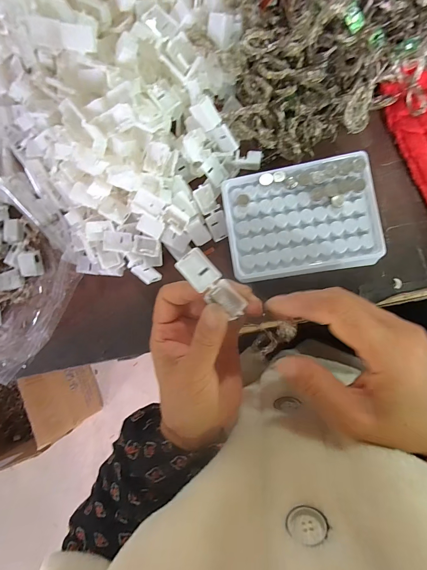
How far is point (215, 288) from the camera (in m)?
0.210
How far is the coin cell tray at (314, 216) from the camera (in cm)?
28.8
